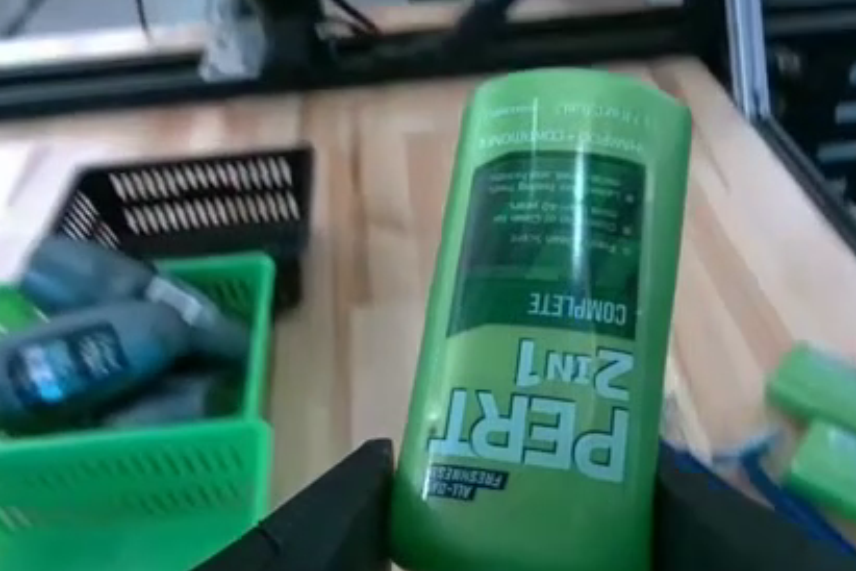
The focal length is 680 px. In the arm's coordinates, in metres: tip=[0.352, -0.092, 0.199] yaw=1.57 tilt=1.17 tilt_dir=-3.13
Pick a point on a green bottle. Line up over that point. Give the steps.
Green bottle: pixel (546, 330)
Where the gripper would land: (509, 473)
Offset right in the picture: about 0.004 m
Offset up in the picture: about 0.003 m
Picture right, in the arm's axes = (cos(yaw), sin(yaw)) = (cos(1.57), sin(1.57)) = (0.001, 1.000)
Picture up, in the arm's axes = (-sin(yaw), cos(yaw)) = (-1.000, 0.001)
Move = offset right * picture right + offset up * picture up = 0.004 * (0.001, 1.000) + 0.003 * (-1.000, 0.001) = (-0.003, 0.004) m
Target = tip + move = (0.352, -0.092) + (-0.003, 0.004) = (0.349, -0.088) m
Length of the move = sqrt((-0.003)^2 + 0.004^2) = 0.005 m
Lined up before moving (within 0.02 m)? 0.005 < 0.02, so yes
